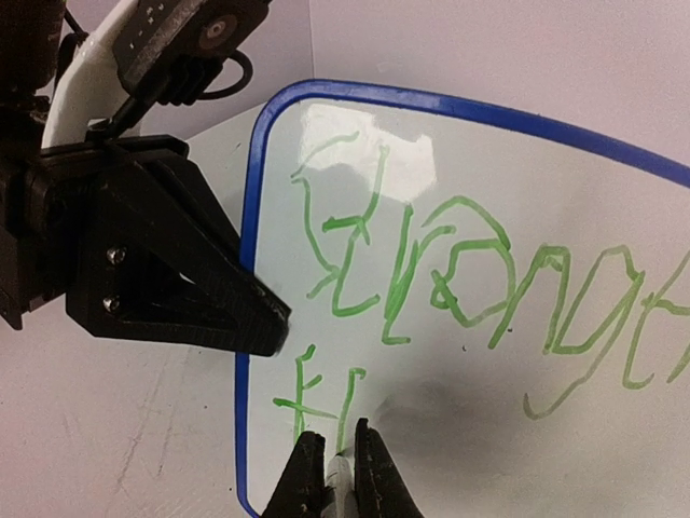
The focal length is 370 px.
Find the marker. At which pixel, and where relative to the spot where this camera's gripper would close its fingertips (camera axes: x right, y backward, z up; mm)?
[340, 477], offset (-2, 11, -4)

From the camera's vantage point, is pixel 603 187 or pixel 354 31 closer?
pixel 603 187

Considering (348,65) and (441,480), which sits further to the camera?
(348,65)

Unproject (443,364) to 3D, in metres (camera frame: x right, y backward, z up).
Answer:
(0.033, -0.110, -0.033)

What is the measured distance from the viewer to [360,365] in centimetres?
12.0

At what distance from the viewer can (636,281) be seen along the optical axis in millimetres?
83

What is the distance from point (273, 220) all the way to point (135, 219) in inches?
1.78

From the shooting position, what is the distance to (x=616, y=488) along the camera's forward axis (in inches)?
3.85

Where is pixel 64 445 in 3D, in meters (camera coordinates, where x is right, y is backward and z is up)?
(-0.210, -0.207, -0.142)

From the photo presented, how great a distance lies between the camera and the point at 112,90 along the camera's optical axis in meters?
0.109

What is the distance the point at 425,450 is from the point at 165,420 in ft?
0.637

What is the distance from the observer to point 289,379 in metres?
0.132

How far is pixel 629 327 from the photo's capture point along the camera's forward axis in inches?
3.42

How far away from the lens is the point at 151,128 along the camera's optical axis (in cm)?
46.8

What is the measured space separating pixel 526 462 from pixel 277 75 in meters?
0.643

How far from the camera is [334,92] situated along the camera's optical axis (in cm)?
10.0

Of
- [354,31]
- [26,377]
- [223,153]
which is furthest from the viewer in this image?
[354,31]

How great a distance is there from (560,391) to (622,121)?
15.79 inches
